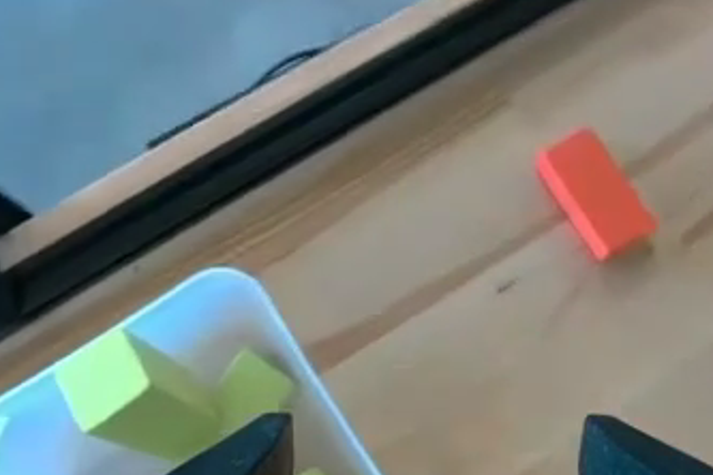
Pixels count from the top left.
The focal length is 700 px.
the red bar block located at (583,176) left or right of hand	right
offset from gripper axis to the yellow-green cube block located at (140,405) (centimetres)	left: 10.0 / down: 5.7
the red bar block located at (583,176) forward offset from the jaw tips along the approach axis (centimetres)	24.4
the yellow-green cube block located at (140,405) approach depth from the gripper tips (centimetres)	13.0
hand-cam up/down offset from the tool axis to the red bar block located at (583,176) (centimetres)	up: 1.0
